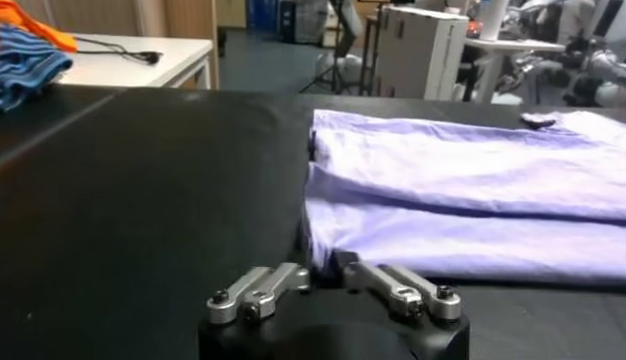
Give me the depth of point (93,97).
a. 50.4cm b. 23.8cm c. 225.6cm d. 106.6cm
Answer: a
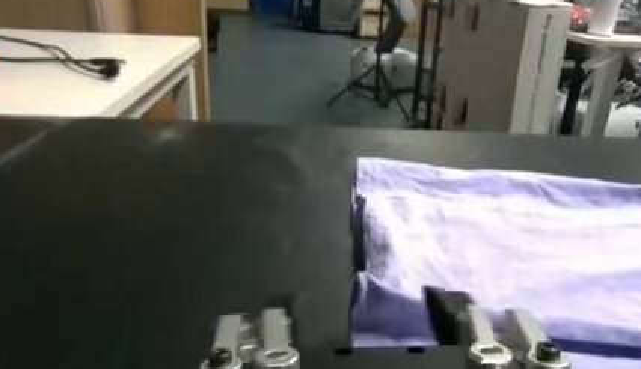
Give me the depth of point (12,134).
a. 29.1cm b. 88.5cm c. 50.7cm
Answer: c
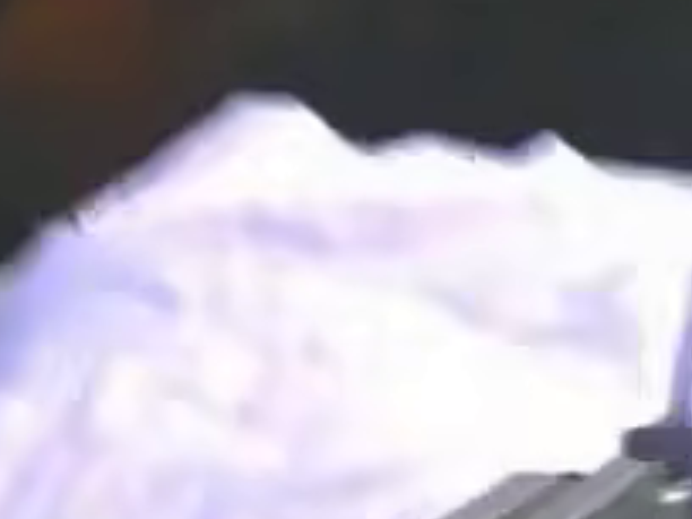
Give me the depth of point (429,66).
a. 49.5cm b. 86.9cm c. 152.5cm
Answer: a
